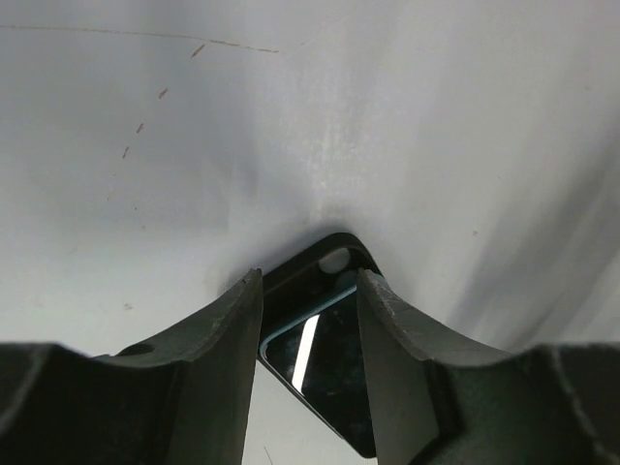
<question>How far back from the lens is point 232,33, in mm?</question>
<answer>132 millimeters</answer>
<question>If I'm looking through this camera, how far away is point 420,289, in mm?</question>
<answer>217 millimeters</answer>
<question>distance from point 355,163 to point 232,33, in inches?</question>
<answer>2.8 inches</answer>
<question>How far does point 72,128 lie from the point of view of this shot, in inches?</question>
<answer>5.2 inches</answer>
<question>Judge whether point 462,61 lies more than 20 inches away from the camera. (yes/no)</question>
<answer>No</answer>
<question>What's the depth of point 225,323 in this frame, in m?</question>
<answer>0.092 meters</answer>
